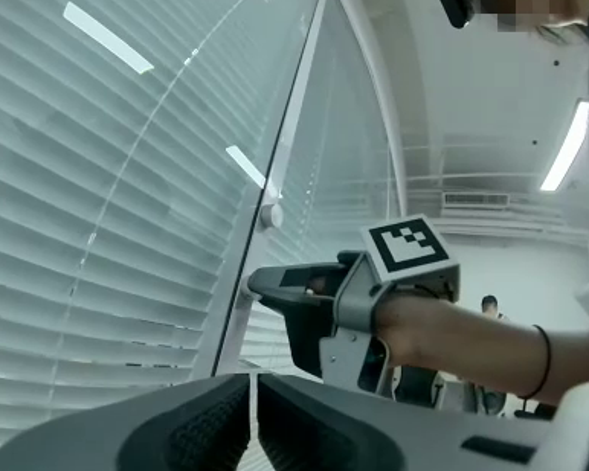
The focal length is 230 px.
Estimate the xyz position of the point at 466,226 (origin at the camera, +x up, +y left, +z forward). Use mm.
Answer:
(182, -2651, 3267)

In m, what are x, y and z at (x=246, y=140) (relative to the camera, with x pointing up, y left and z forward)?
(0.143, 0.068, 0.330)

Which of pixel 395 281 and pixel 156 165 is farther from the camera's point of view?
pixel 156 165

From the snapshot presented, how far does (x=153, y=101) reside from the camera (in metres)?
0.197

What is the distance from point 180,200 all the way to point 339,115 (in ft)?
2.282

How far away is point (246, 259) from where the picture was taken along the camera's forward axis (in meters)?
0.297

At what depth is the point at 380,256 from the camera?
18.6 cm

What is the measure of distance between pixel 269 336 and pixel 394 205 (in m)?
2.207

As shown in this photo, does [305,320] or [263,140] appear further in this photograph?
[263,140]

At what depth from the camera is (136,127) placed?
183 millimetres

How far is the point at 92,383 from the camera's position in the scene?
131 mm

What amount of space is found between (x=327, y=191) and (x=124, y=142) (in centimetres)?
50.9

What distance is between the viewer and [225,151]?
29.2cm

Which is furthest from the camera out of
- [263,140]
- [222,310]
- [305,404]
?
[263,140]

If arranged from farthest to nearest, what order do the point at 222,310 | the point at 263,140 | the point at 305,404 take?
the point at 263,140
the point at 222,310
the point at 305,404

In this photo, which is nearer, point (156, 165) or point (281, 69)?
point (156, 165)

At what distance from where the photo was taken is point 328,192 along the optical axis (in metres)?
0.632

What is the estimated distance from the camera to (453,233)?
3.673 m

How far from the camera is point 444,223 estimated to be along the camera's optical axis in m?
3.446

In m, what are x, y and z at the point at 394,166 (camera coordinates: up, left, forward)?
(0.656, -0.958, 2.154)

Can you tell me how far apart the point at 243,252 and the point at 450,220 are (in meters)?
4.026

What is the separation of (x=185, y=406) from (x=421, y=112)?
137.43 inches

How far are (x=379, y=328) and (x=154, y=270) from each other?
21.4 centimetres
